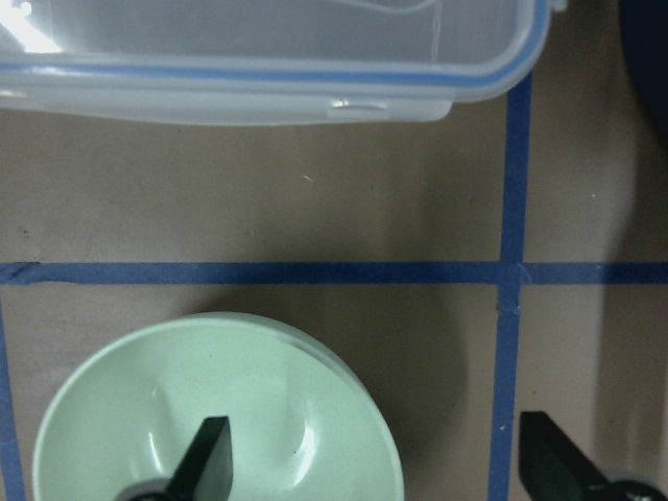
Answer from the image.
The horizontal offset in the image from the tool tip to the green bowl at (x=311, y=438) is 2.3 centimetres left.
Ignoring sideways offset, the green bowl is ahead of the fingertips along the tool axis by 6.0 centimetres.
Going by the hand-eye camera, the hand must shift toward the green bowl down.
